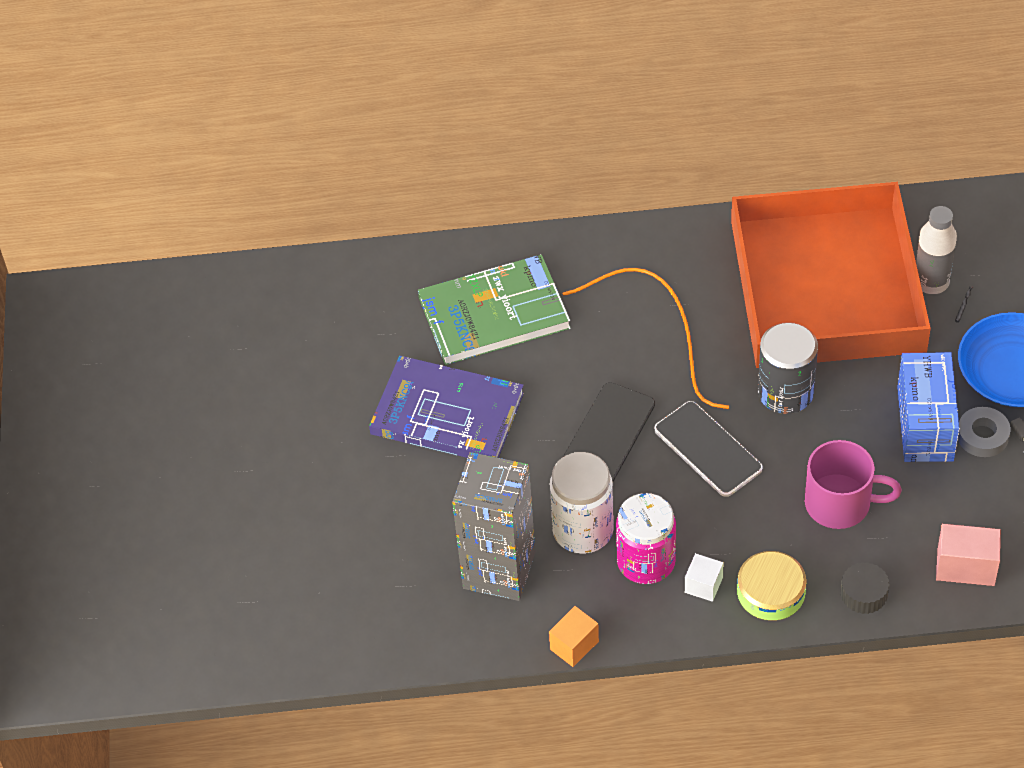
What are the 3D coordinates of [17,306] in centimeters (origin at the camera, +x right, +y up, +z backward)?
(-68.4, 10.7, -344.8)

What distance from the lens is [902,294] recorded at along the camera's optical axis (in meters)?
3.38

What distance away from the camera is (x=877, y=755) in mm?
3890

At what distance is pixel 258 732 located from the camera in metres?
3.96

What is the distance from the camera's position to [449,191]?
4.60 m

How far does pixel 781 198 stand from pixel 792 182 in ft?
3.77

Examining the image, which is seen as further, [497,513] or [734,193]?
[734,193]

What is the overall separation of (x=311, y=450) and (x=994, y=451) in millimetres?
890

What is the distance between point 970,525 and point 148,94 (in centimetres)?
218.2

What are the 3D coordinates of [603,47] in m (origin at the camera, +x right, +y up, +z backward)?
(0.176, 0.647, -4.791)

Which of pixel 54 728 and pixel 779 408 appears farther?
pixel 779 408

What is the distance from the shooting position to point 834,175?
4578mm

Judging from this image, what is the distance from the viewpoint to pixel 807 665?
3.99m

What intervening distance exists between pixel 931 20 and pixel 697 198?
2.077 feet

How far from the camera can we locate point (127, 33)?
487.2 centimetres

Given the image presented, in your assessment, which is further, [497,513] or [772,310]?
[772,310]

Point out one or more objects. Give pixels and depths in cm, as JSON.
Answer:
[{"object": "block", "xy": [968, 554], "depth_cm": 307.2}, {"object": "bin", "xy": [832, 269], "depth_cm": 341.5}]

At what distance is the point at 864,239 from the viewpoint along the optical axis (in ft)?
11.29
